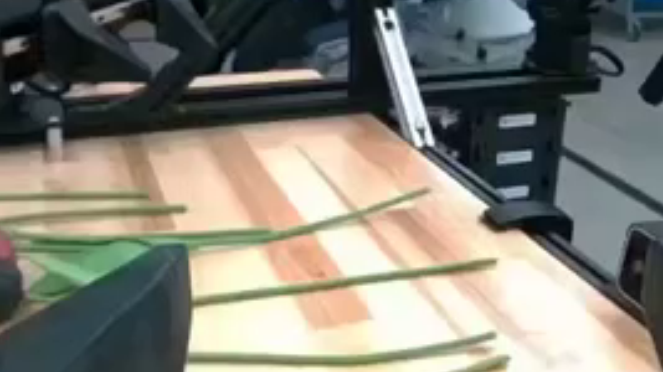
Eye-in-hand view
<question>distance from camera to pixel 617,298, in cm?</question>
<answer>Its depth is about 51.5 centimetres.</answer>
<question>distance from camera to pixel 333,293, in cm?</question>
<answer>Its depth is about 52.4 centimetres.</answer>
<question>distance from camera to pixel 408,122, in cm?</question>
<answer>Its depth is about 79.7 centimetres.</answer>
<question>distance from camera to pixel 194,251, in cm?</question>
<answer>Its depth is about 57.7 centimetres.</answer>
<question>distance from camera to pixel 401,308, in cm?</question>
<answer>Its depth is about 50.7 centimetres.</answer>
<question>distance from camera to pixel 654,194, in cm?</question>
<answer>Its depth is about 275.8 centimetres.</answer>
